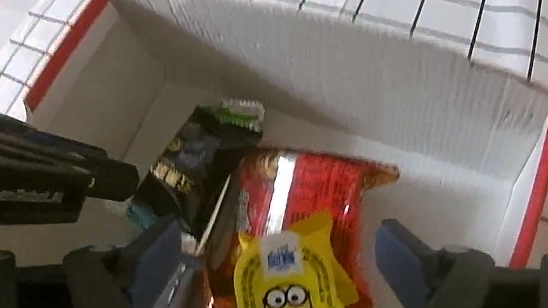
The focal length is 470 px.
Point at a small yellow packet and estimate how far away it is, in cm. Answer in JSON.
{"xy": [294, 294], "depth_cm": 20.7}
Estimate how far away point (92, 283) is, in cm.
7.5
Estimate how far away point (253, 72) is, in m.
0.300
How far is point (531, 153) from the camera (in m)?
0.225
